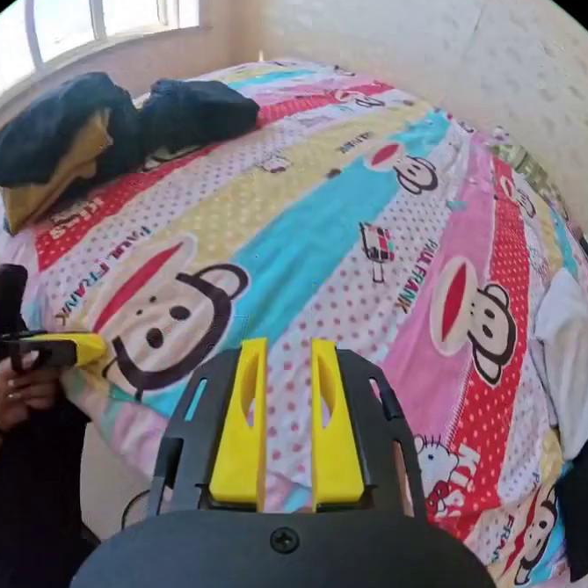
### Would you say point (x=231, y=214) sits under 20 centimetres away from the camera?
Nope

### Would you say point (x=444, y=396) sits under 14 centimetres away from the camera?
Nope

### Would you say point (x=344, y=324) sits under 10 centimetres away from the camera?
Nope

